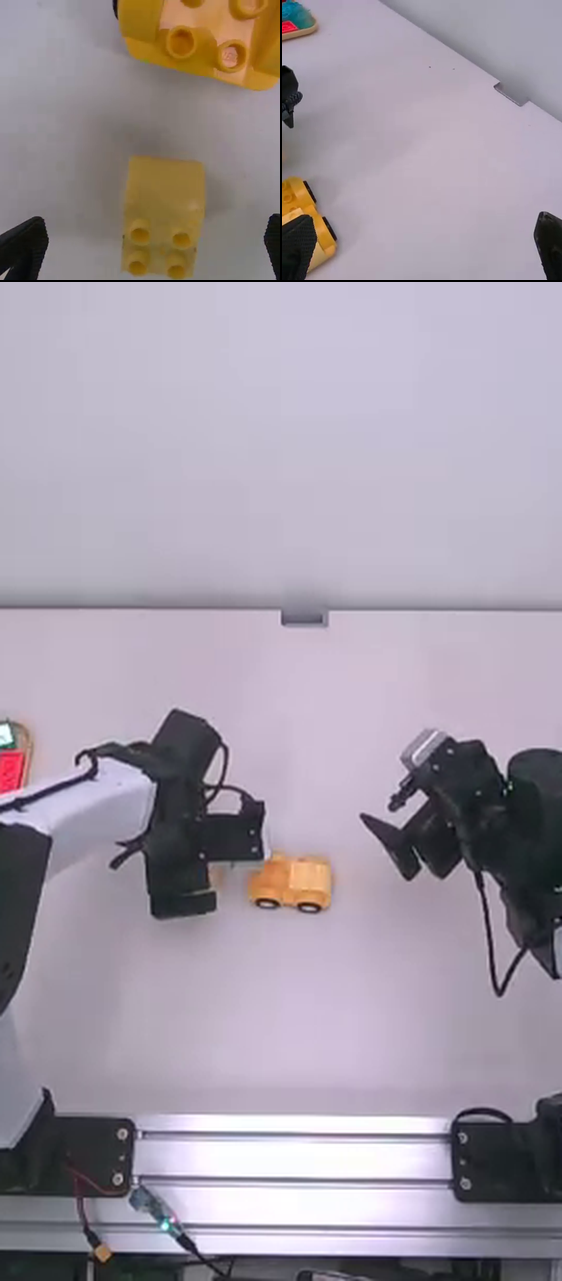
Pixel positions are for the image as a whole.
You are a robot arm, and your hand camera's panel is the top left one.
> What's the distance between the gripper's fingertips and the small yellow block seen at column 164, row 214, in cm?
1.3cm.
